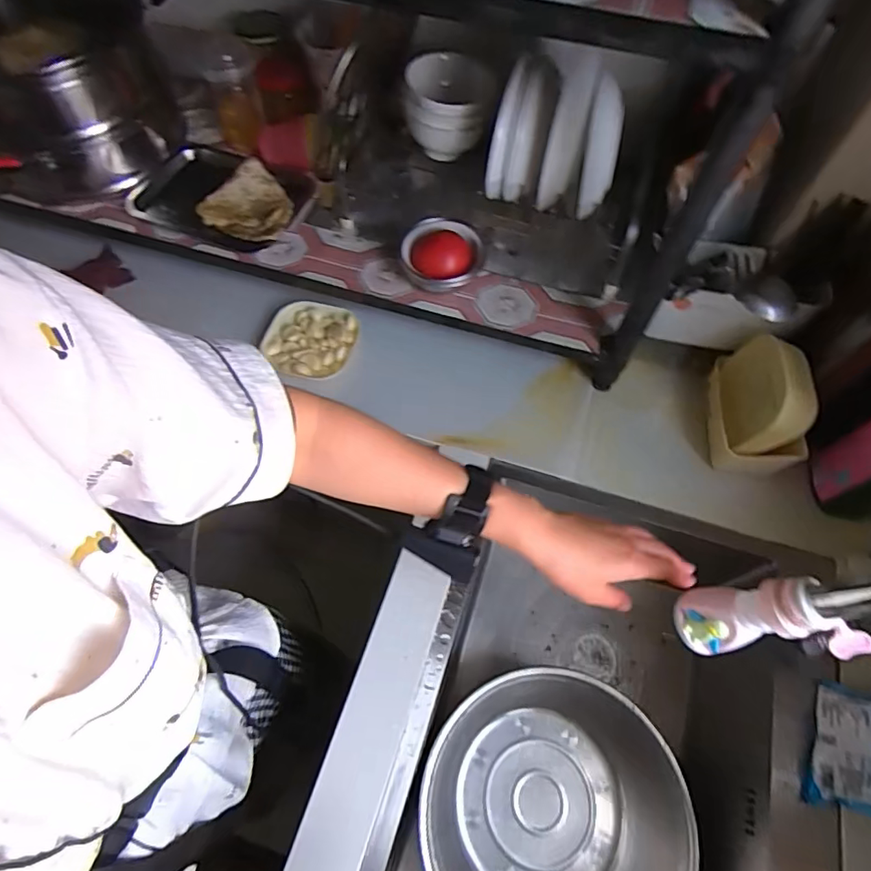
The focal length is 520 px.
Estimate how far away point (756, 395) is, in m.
0.622
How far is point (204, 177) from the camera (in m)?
0.793
